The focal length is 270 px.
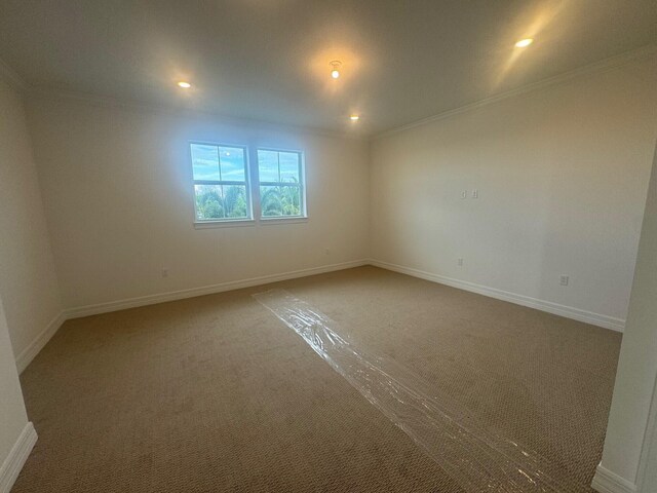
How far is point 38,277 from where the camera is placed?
2639mm

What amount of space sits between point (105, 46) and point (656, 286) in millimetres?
3537

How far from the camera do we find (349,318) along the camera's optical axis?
298 centimetres

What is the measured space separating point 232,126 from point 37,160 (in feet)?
6.94

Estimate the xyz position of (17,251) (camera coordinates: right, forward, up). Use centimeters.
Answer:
(-270, 236, -4)

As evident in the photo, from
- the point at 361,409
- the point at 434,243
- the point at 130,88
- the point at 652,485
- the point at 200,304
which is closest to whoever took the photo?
the point at 652,485

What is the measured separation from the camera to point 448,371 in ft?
6.69

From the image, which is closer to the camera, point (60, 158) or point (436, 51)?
point (436, 51)

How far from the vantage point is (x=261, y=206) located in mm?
4227

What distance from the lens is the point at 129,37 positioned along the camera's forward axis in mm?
1968

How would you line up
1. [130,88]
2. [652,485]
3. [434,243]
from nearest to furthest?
[652,485] → [130,88] → [434,243]

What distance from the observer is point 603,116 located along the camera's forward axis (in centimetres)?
255

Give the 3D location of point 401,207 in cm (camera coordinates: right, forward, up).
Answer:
(128, 473, 67)

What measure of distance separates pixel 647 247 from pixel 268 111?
12.1 ft

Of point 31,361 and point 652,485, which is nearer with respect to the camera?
point 652,485

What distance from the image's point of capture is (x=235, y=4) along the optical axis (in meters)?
1.66

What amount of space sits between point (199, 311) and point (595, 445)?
3.50 meters

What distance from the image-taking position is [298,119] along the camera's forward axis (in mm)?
3957

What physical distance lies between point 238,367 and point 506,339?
238 centimetres

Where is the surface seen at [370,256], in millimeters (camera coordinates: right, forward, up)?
(852, 5543, -200)

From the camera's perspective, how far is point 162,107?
3.32 m

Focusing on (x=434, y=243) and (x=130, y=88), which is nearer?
(x=130, y=88)

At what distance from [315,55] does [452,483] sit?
2929 mm
